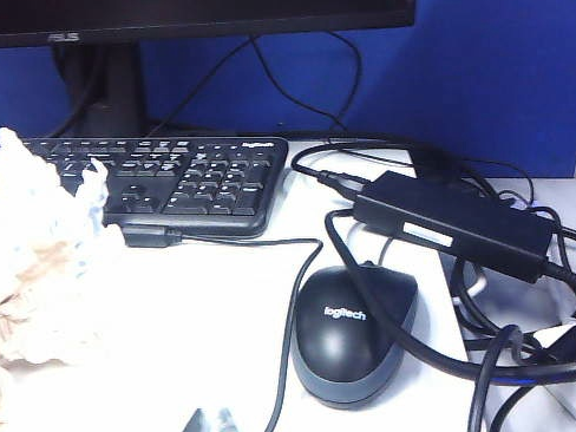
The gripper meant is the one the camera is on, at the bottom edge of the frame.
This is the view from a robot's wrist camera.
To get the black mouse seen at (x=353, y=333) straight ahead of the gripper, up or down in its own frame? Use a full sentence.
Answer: In the gripper frame, pointing straight at the black mouse seen at (x=353, y=333) requires the gripper to move down.
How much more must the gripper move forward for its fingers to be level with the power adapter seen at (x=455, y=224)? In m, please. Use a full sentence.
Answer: The remaining forward travel before the fingers are even with the power adapter seen at (x=455, y=224) is 0.242 metres.
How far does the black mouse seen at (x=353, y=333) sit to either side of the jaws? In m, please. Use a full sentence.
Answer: Centering the tool tip on the black mouse seen at (x=353, y=333) calls for a sideways translation of 0.049 metres right.
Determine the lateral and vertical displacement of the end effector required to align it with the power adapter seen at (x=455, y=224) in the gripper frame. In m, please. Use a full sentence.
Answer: To line the gripper up with the power adapter seen at (x=455, y=224) in its own frame, it should move 0.135 metres right and 0.118 metres down.
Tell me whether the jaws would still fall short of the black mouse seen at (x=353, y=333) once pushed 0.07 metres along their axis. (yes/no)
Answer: yes
